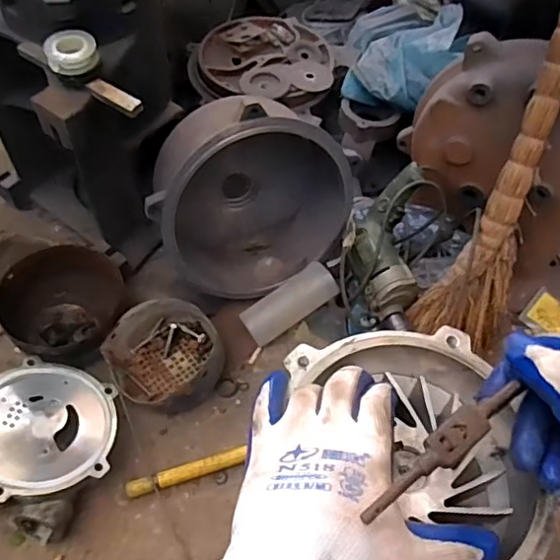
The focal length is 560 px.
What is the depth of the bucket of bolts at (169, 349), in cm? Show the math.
Edges: (100, 350), (225, 350)
Physical size ≈ 19.7 cm
Apparent size = 225 − 100 = 125 px
Depth = focal length × physical size / apparent size = 560 × 19.7 / 125 = 88.3 cm
